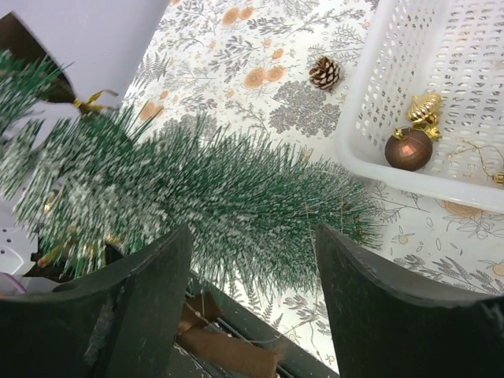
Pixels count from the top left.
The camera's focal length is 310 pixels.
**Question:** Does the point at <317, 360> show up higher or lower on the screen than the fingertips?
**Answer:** lower

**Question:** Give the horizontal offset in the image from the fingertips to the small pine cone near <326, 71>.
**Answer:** right 10.0 cm

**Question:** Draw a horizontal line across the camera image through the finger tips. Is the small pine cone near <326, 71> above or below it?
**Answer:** above

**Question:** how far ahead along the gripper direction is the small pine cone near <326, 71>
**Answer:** approx. 31.3 cm

